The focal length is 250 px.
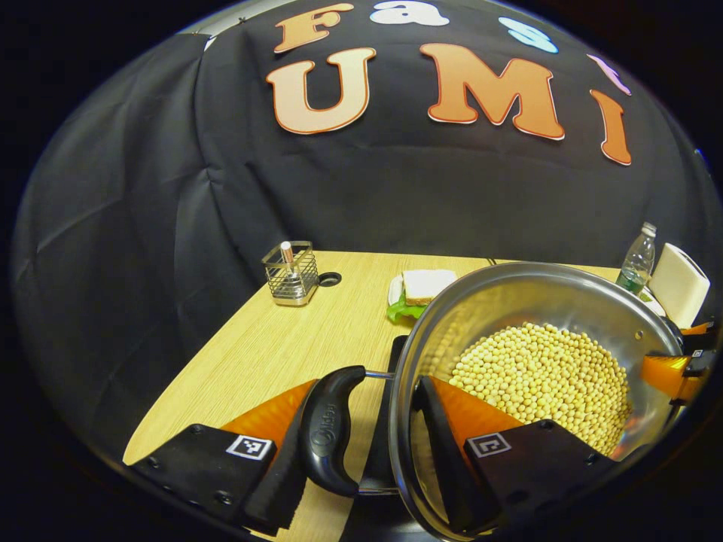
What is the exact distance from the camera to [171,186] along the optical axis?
0.471 m

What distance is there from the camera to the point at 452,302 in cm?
15.6

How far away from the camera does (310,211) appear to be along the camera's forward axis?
0.619 m

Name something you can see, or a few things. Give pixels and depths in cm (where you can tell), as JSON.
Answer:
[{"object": "steel pot", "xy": [547, 301], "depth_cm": 17.9}, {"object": "induction cooktop", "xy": [381, 421]}]

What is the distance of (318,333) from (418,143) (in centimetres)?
48.5

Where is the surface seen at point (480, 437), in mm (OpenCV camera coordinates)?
(44, 70, 60)

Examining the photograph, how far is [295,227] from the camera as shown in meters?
0.661

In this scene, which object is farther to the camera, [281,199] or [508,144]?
[281,199]

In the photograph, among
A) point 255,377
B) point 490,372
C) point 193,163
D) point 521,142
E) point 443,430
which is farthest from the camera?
point 193,163

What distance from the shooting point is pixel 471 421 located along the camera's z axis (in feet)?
0.250

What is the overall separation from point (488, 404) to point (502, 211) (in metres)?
0.541

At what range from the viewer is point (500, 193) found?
467mm

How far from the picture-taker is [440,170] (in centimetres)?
47.9

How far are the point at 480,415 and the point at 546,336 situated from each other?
0.149 metres

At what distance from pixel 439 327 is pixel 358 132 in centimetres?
52.0

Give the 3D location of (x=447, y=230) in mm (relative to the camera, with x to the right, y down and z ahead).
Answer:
(211, -112, 556)

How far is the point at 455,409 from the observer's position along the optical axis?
3.49 inches

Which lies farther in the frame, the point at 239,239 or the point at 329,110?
the point at 239,239
